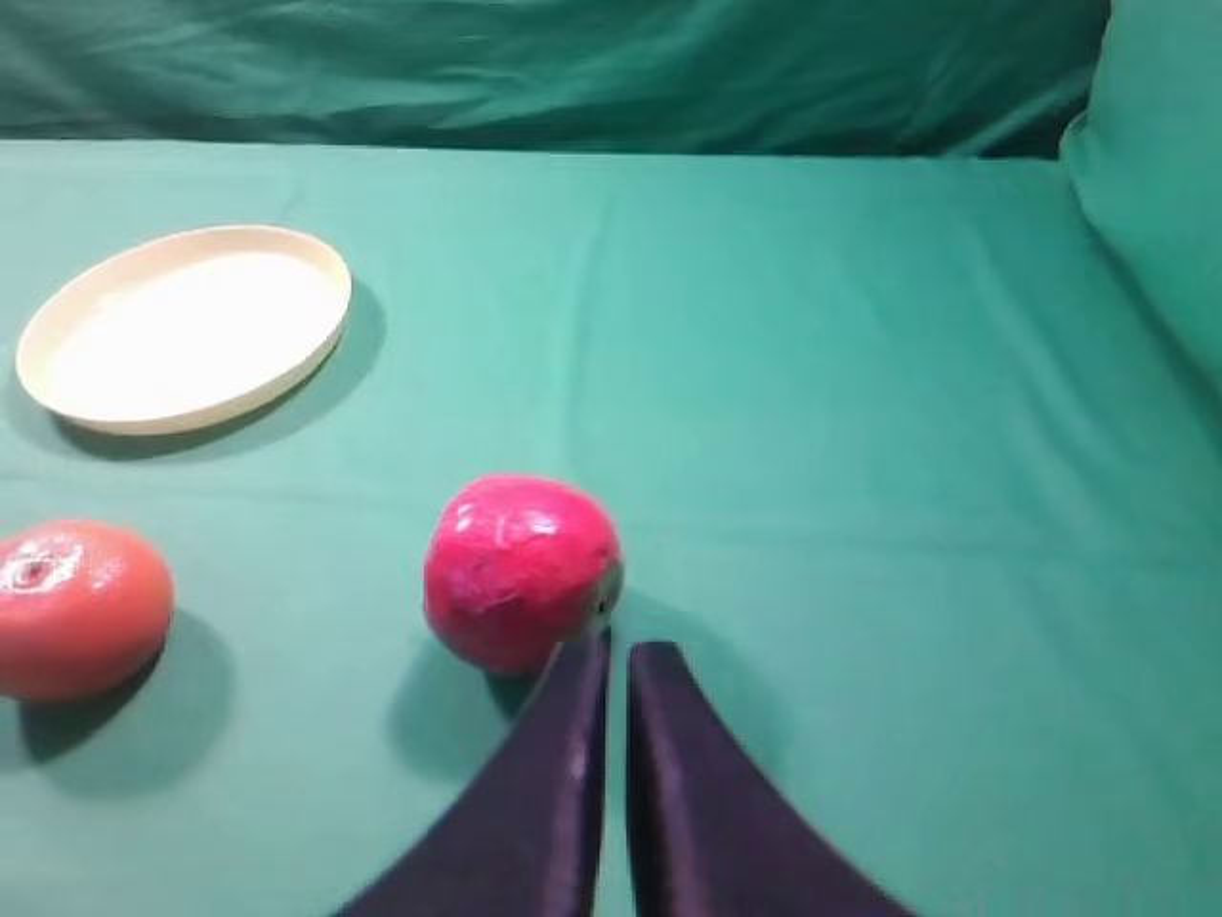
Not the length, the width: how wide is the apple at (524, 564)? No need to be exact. 8 centimeters
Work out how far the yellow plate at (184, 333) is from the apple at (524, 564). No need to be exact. 34 centimeters
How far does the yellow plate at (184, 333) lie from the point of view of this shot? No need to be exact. 57 centimeters
